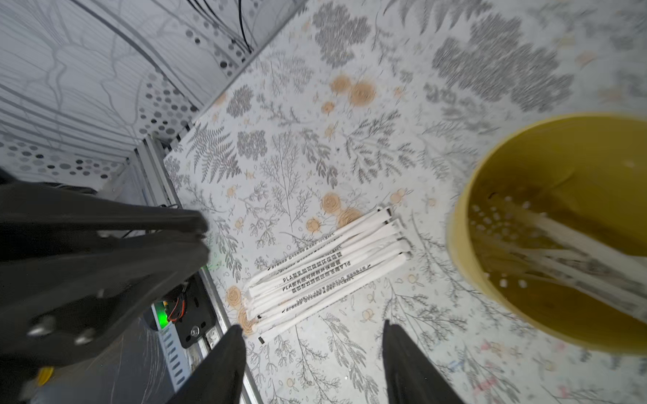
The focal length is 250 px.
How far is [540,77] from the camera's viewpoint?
292mm

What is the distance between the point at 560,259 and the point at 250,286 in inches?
13.35

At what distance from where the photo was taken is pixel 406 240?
1.009 feet

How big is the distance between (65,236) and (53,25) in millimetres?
436

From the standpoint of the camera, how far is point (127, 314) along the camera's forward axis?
0.119 m

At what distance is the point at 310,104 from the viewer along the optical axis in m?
0.396

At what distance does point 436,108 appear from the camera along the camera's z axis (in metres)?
0.325

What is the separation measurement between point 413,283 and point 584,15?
34.7 centimetres

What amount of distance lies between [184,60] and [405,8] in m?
0.409

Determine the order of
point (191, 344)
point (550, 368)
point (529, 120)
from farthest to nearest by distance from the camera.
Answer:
point (191, 344) > point (529, 120) > point (550, 368)

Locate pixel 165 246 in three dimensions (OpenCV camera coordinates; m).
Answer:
(-0.072, 0.019, 0.109)

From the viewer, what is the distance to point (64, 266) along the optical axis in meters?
0.091

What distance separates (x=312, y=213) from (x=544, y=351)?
11.07 inches

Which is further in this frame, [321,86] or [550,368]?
[321,86]

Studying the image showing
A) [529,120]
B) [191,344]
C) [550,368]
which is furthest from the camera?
[191,344]

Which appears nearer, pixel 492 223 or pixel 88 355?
pixel 88 355

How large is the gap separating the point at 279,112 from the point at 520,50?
334 millimetres

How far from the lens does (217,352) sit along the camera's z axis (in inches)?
3.00

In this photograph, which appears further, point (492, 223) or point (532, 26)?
point (532, 26)

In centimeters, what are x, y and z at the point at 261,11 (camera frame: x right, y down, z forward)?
(-12.8, -36.0, 48.7)

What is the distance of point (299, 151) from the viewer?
38.5 cm

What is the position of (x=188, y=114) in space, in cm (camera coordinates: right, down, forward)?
(-31.3, -19.0, 55.2)

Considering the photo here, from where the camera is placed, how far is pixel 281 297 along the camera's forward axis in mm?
345
